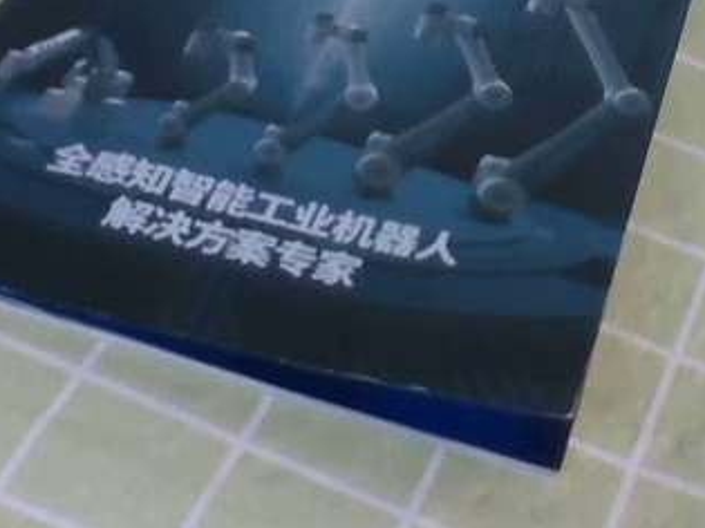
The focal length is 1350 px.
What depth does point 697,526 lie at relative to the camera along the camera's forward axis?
0.35 m

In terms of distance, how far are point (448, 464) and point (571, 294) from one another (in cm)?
6.6

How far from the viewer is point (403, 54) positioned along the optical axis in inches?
17.53

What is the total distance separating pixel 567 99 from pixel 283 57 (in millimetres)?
94

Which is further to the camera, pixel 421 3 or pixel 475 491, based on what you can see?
pixel 421 3

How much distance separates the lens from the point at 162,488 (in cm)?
35.2

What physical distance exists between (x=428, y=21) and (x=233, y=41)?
2.60 inches

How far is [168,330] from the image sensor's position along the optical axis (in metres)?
0.38

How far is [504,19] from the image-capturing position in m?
0.46

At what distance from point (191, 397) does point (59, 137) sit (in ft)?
0.32

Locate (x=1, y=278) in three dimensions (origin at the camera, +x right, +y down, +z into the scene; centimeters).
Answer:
(-9.7, 0.4, 38.4)

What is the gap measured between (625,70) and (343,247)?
0.12 meters

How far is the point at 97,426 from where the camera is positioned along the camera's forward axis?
36.2cm

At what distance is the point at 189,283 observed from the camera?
1.265 ft

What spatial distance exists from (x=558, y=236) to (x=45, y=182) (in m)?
0.15

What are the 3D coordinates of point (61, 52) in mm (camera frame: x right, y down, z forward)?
(-92, -67, 437)

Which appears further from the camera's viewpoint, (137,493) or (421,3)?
(421,3)

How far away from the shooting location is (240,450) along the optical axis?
36.0 centimetres

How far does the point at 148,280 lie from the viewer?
386mm

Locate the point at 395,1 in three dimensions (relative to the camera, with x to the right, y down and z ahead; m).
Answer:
(0.014, -0.090, 0.461)
